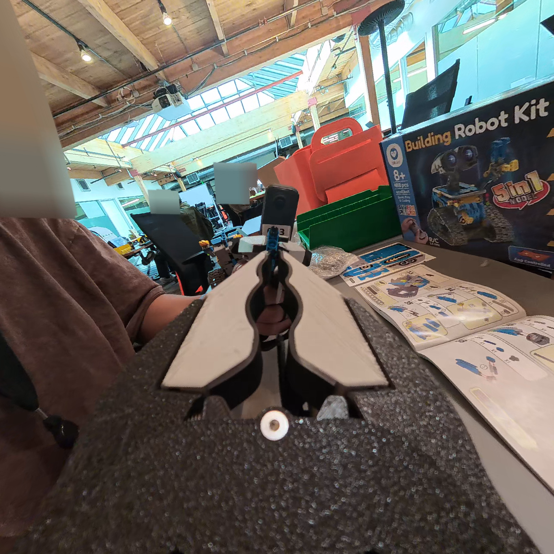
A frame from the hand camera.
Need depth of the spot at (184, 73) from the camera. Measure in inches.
160.5 in or so.
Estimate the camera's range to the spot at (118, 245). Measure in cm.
It's 343.0 cm away.
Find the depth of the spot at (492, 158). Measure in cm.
Its depth is about 30.4 cm.
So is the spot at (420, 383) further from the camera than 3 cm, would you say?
Yes
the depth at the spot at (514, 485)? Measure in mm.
152 mm or so.
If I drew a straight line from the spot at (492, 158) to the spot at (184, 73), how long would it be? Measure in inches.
Straight line: 214.0 in.
